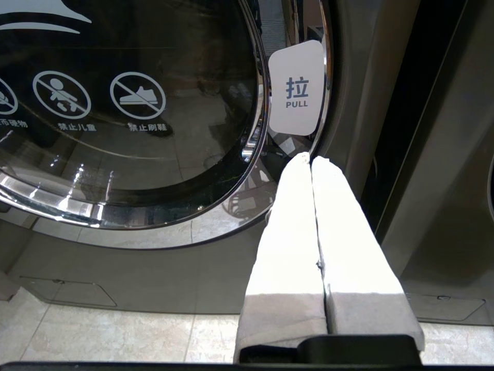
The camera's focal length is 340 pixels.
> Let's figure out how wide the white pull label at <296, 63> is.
Approximately 4.9 centimetres.
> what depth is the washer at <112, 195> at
Roughly 45.3 centimetres.
